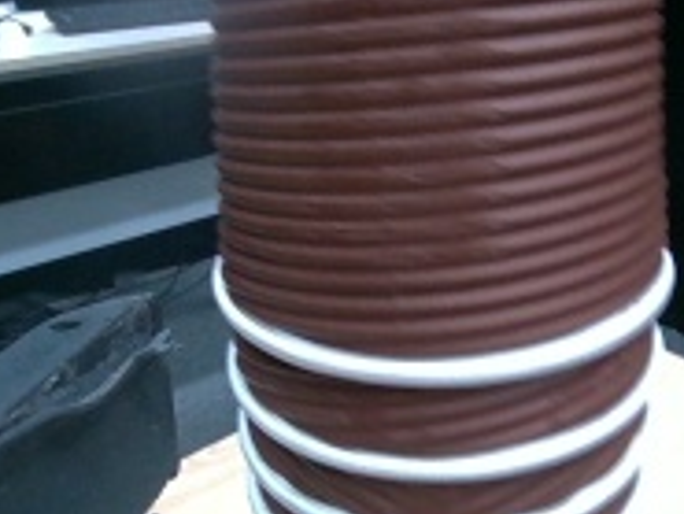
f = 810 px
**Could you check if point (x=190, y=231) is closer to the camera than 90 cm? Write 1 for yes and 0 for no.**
0

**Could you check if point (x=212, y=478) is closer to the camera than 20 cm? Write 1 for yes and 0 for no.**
0

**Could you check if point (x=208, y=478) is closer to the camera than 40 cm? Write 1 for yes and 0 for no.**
0

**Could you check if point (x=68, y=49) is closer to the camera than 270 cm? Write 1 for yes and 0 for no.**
1

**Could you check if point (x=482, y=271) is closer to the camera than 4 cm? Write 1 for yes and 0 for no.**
0

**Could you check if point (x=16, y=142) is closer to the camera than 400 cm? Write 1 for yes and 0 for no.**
1

